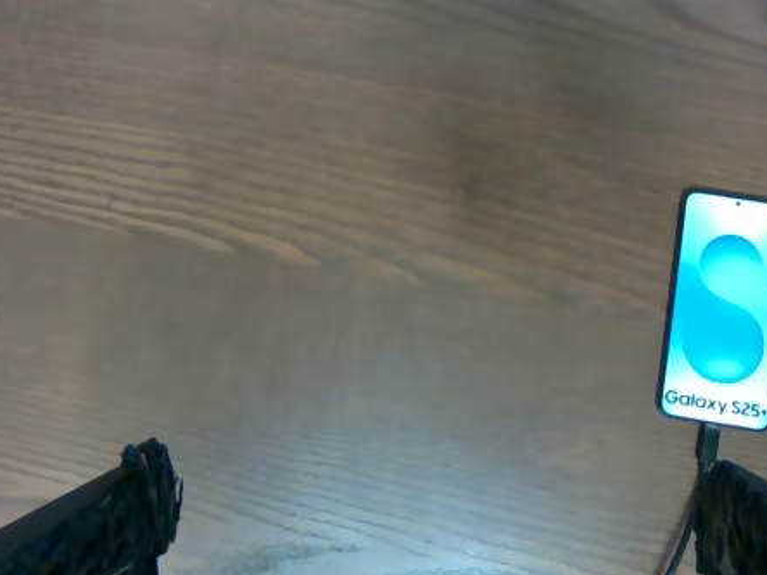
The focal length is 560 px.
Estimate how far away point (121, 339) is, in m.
0.388
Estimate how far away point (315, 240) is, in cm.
39.5
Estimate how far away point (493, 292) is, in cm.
39.0
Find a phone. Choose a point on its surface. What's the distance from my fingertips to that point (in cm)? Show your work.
Where the fingertips would meet: at (430, 496), depth ≈ 9.5 cm
Phone: at (726, 311), depth ≈ 37.7 cm
Ahead = object depth - fingertip depth = 37.7 - 9.5 = 28.2 cm
Right of the fingertips ≈ 19.7 cm
Down from the fingertips ≈ -2.4 cm
Total distance = √(ahead² + right² + down²) = √(28.2² + 19.7² + (-2.4)²) = 34.5 cm
